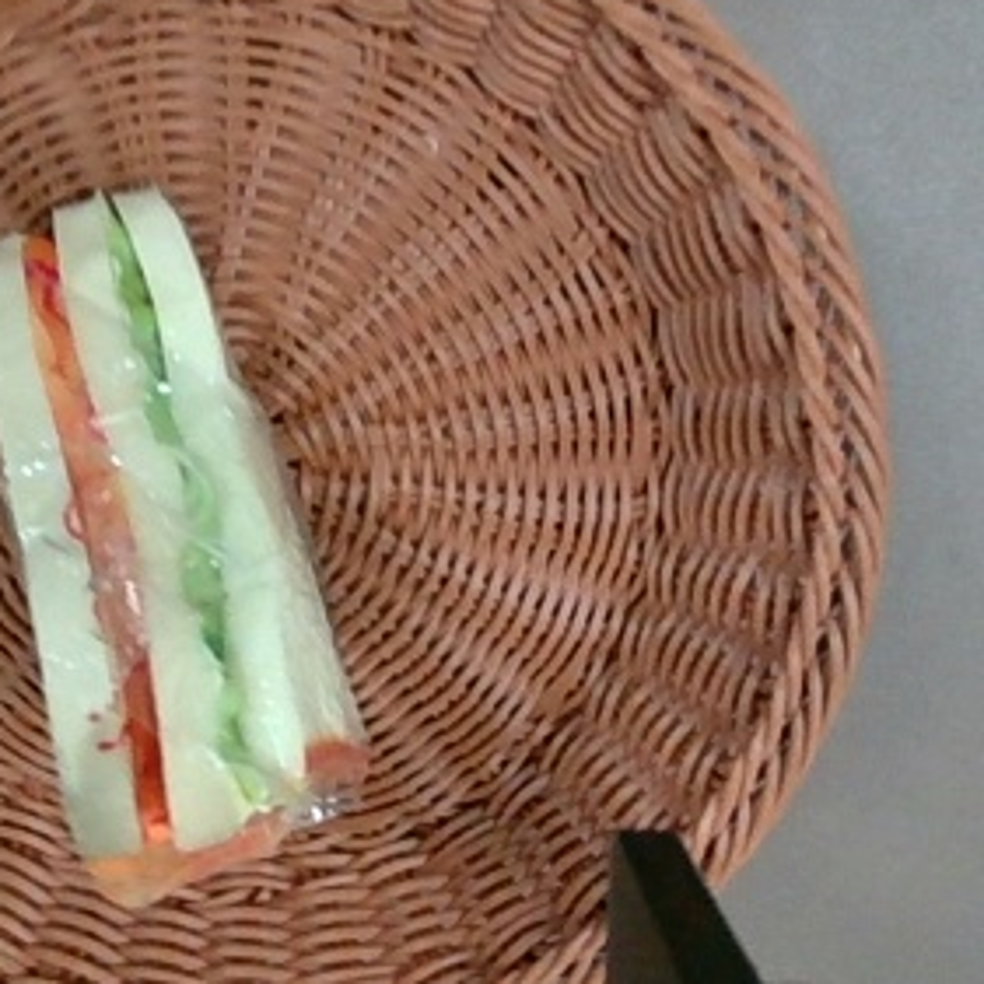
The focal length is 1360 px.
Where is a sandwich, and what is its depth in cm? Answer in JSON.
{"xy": [155, 555], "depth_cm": 25.3}
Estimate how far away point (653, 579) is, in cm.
33.3
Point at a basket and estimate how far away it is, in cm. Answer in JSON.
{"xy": [782, 327], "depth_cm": 28.2}
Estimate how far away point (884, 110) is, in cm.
32.1
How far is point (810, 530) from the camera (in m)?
0.289
